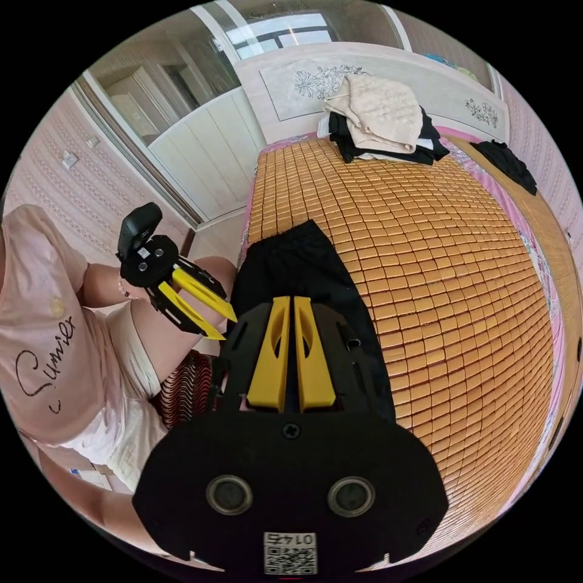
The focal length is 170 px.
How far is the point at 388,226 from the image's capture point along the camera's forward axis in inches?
10.19

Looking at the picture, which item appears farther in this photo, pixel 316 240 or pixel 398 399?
pixel 316 240

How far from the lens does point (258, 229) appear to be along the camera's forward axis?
13.36 inches

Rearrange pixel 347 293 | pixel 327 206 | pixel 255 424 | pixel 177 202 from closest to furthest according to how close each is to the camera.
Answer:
pixel 255 424, pixel 347 293, pixel 327 206, pixel 177 202

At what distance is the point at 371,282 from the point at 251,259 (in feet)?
0.670

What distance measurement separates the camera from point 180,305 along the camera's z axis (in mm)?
164

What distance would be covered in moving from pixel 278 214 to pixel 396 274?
26.2cm

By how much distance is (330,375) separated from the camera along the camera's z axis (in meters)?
0.068

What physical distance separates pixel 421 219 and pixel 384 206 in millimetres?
76

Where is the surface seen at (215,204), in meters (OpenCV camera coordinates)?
(-0.591, -0.718, 1.127)

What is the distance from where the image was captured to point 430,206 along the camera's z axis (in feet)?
0.829

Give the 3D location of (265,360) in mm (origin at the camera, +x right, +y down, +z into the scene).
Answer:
(-13, 28, 74)

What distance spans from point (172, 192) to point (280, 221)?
4.191 feet

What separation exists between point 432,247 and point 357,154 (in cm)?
33.8

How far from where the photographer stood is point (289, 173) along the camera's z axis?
407 millimetres

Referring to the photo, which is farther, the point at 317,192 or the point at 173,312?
the point at 317,192

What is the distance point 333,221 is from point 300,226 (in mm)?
61

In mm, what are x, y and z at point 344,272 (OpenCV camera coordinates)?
(76, -36, 241)

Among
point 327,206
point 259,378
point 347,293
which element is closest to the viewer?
point 259,378

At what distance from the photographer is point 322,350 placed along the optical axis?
0.258ft

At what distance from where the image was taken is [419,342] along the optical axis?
0.183 m

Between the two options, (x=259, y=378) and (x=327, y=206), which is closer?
(x=259, y=378)

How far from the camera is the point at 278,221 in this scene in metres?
0.333
